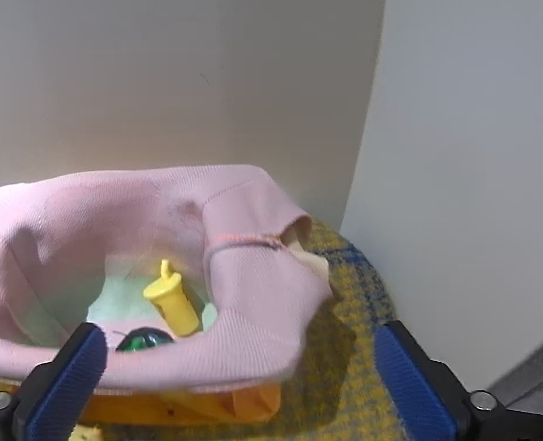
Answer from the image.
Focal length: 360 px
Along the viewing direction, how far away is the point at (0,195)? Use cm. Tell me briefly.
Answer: 26.8cm.
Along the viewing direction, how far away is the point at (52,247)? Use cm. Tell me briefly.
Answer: 28.1cm.
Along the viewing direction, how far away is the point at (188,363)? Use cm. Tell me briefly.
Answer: 18.7cm.
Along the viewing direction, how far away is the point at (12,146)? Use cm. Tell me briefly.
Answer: 33.5cm.
